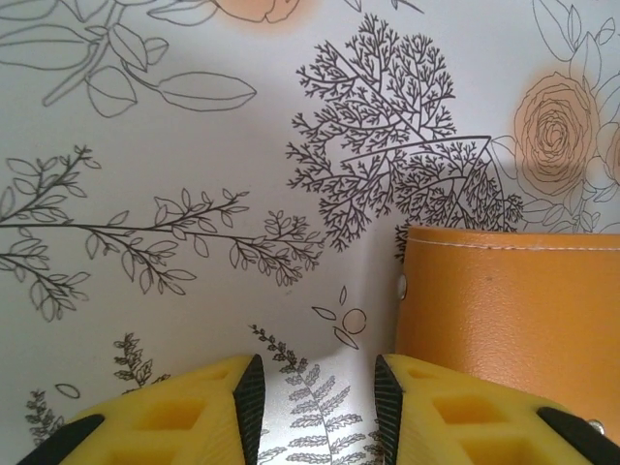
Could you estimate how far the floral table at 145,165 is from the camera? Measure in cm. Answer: 7.9
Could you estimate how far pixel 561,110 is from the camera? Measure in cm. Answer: 12.2
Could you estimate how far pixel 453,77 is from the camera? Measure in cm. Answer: 10.5
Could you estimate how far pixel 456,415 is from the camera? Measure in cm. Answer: 6.9
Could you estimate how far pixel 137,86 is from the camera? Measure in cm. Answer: 7.7
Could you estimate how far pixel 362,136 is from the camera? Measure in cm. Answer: 9.7
